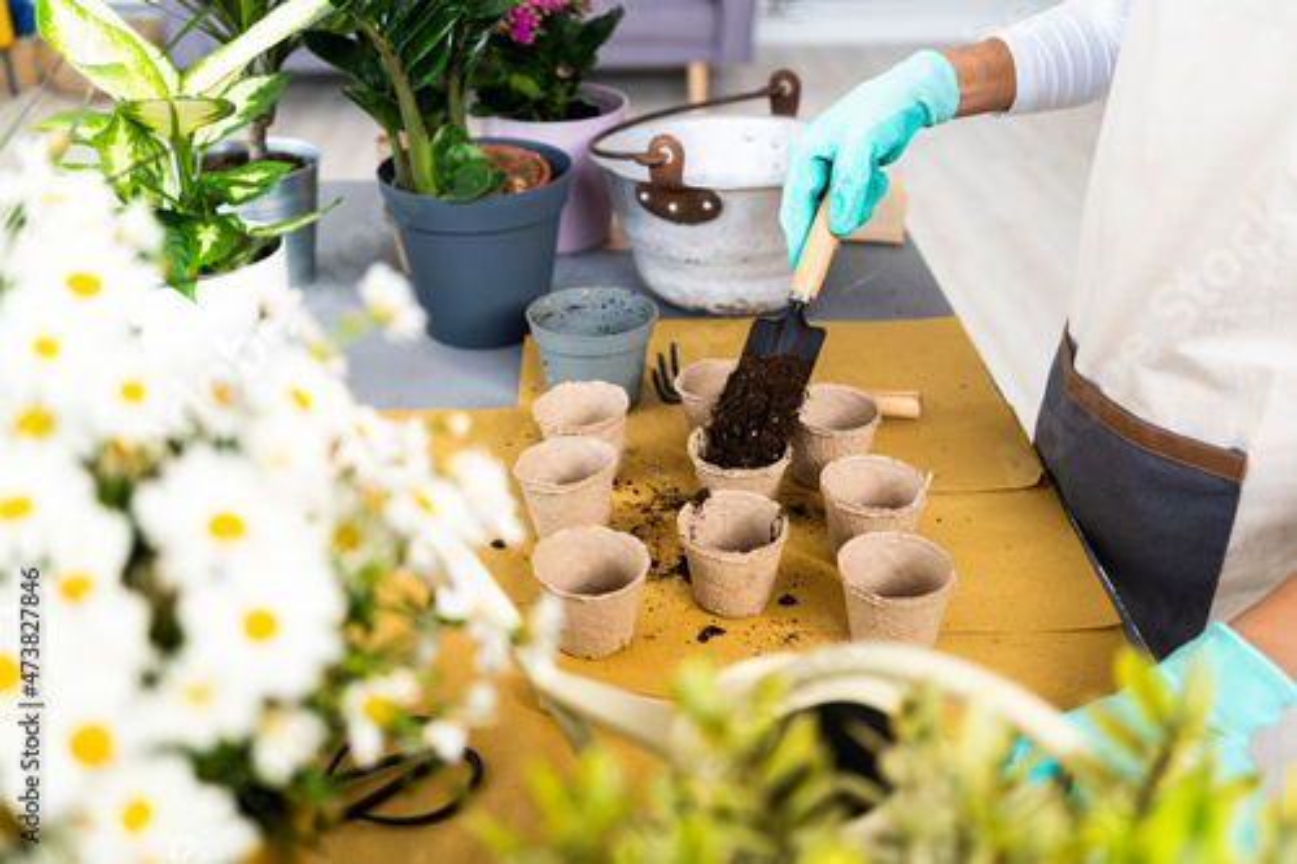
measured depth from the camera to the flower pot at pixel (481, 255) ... 118.5 cm
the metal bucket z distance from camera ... 117.3 cm
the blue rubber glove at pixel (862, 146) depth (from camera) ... 109.9 cm
